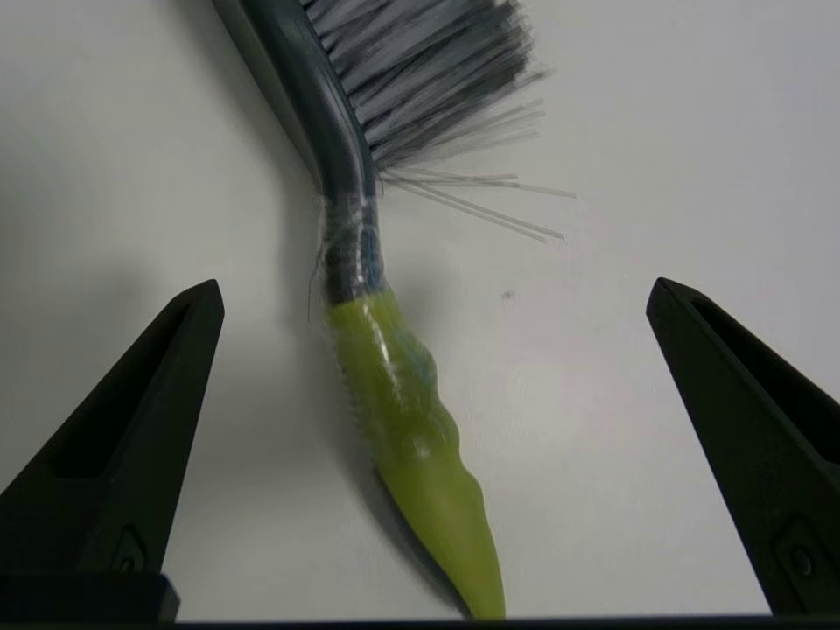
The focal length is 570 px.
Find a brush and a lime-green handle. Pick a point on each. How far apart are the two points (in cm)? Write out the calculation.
Brush: at (381, 73), depth ≈ 15.8 cm
Lime-green handle: at (386, 361), depth ≈ 15.9 cm
Difference across the image ≈ 8.1 cm
Depth difference = 15.9 − 15.8 = 0.1 cm
Straight-line distance = √(difference across the image² + depth difference²) = √(8.1² + 0.1²) = 8.1 cm
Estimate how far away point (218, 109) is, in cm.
18.4
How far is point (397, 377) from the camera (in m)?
0.160
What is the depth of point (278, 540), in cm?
18.1
